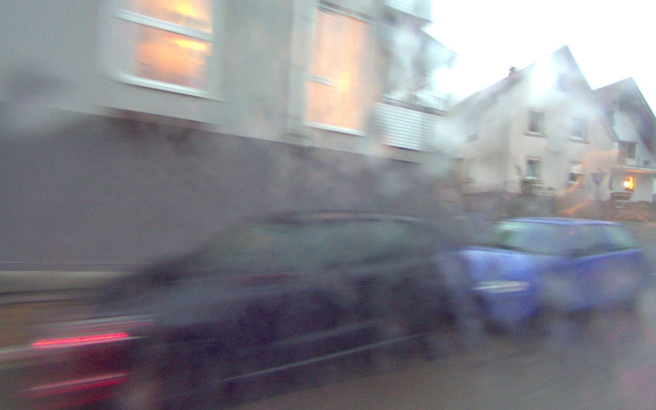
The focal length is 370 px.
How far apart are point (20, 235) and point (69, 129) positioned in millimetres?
1701

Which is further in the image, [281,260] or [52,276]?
[52,276]

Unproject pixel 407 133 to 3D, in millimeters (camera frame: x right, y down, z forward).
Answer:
(1837, -1582, 8682)

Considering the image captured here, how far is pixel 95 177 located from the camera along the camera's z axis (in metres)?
6.14

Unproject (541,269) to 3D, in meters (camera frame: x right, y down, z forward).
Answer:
(2.70, 0.78, 4.67)

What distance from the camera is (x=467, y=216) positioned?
979cm

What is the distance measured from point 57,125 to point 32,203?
121 cm

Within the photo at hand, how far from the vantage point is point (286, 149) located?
24.1 feet

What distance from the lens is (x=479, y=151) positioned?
22.5 m

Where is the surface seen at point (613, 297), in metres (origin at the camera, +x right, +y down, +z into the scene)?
(4.32, 1.34, 5.56)

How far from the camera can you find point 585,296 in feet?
16.9

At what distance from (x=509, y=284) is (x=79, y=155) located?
656cm

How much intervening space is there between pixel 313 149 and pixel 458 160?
19097 millimetres

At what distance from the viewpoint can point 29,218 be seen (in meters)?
5.79

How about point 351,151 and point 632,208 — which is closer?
point 351,151

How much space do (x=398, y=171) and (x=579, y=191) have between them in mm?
18810

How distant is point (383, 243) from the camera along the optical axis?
3.92 meters

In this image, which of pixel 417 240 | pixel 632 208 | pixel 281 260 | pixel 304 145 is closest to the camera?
pixel 281 260

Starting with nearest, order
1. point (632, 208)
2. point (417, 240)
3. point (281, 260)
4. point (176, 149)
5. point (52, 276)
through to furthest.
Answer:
point (281, 260) < point (417, 240) < point (52, 276) < point (176, 149) < point (632, 208)

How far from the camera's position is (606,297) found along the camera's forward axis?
217 inches

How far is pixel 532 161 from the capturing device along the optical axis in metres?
21.8

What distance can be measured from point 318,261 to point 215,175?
415 cm

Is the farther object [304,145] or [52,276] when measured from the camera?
[304,145]
